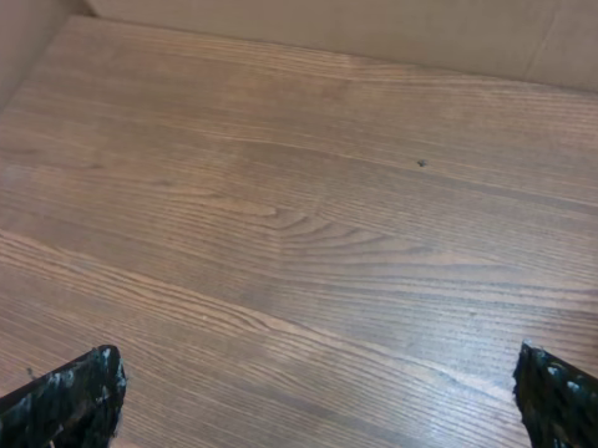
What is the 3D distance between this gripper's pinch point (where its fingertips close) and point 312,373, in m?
0.34

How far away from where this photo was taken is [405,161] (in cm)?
48.8

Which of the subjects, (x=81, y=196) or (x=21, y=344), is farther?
(x=81, y=196)

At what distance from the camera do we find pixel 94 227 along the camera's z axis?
52.4 centimetres

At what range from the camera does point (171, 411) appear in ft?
1.37

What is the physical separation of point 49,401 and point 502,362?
0.41m

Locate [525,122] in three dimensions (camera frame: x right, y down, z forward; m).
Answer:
(0.280, -0.126, 0.482)

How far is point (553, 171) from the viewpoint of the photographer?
1.478 feet

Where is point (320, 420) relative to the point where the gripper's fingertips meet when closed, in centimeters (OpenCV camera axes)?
(1.6, 15.7, 29.6)

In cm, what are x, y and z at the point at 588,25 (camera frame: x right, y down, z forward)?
(31.7, -21.8, 42.1)

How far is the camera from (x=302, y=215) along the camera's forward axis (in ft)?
1.58

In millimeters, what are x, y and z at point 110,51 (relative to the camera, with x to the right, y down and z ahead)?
(-295, -271, 651)

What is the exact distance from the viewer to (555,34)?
44.2cm

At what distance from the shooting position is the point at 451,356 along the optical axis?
1.286 ft

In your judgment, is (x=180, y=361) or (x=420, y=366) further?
(x=180, y=361)

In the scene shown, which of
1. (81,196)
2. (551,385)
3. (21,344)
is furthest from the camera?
(81,196)

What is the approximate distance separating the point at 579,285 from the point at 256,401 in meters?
0.35

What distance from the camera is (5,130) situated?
0.62 metres

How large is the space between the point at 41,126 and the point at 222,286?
38.7 centimetres

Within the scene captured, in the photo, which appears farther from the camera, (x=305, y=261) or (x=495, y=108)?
(x=495, y=108)

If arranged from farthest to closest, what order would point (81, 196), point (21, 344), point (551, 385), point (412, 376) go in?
point (81, 196) > point (21, 344) > point (412, 376) > point (551, 385)

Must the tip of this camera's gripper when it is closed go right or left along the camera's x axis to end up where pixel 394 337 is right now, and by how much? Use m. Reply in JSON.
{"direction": "right", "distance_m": 0.093}

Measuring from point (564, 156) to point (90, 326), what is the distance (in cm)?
58.4

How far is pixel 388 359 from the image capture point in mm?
402

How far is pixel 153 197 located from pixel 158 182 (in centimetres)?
2.2

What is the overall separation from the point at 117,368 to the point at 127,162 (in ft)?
1.67

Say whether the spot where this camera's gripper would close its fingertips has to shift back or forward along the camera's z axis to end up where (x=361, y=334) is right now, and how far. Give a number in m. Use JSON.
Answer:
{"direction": "forward", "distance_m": 0.321}
